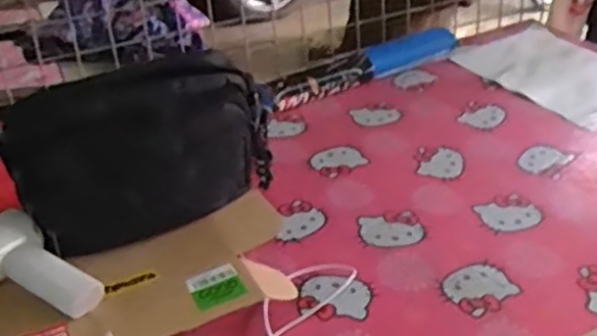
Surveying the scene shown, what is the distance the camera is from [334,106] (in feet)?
3.986

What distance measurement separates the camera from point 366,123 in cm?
116.0

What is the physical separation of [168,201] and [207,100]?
124mm

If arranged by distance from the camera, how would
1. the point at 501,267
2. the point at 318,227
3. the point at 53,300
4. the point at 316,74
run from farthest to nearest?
the point at 316,74 > the point at 318,227 > the point at 501,267 > the point at 53,300

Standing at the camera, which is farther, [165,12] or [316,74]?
[165,12]

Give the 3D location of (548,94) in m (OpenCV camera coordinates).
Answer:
(0.412, -0.121, 1.192)

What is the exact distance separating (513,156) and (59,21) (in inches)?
32.93

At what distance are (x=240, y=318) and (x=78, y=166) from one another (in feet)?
0.769

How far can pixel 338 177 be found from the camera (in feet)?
3.357

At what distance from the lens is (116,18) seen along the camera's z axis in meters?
1.412

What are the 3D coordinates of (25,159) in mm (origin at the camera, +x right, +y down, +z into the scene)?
(-273, -9, 744)

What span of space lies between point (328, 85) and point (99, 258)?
0.557 meters

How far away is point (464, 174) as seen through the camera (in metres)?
1.010

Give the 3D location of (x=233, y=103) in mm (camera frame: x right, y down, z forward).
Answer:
(-70, -69, 785)

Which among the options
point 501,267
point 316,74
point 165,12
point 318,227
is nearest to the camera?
point 501,267

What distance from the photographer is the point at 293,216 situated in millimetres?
952

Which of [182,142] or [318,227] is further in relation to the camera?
[318,227]

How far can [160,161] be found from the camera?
780 millimetres

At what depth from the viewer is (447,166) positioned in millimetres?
1028

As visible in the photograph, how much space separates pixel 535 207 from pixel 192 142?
0.453m

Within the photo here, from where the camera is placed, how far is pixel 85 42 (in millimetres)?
1458

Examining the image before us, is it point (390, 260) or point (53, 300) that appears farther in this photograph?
point (390, 260)

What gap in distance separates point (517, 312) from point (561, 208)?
209 millimetres
